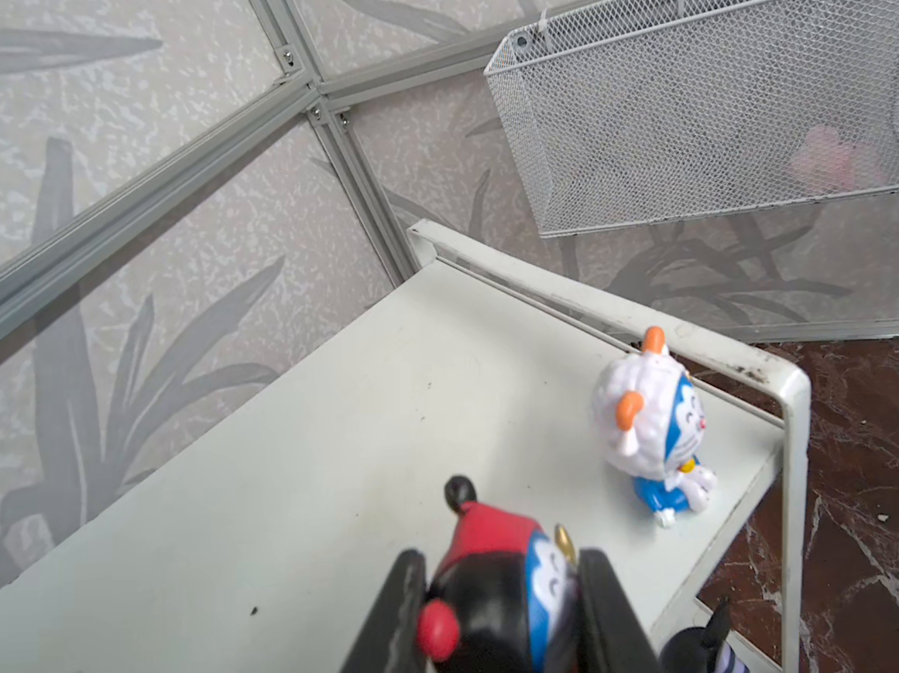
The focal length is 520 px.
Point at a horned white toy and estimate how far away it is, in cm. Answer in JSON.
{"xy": [645, 401], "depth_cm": 12.5}
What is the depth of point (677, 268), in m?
0.68
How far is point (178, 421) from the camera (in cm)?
47.6
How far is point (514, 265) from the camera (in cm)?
22.4
